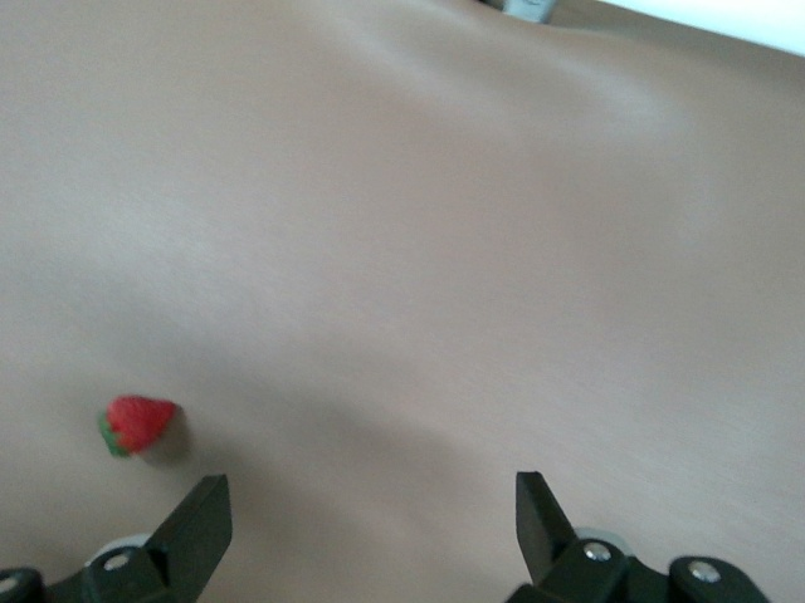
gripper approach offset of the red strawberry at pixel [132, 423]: 10.2cm.
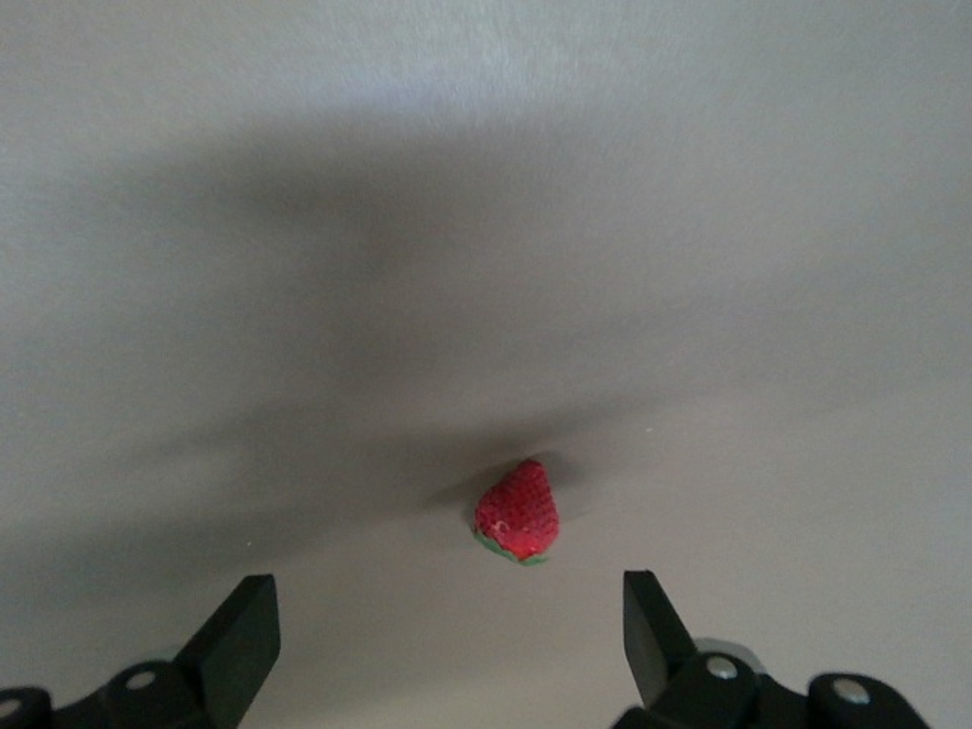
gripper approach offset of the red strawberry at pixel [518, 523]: 4.9cm.
